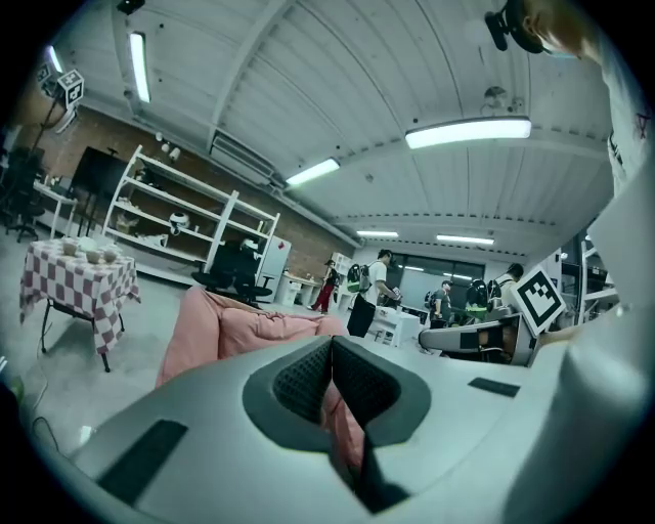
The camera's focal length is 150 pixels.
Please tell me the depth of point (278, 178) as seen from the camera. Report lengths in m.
3.22

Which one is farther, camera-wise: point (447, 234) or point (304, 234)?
point (304, 234)

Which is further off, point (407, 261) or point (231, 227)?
point (407, 261)

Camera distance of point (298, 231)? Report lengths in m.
4.33

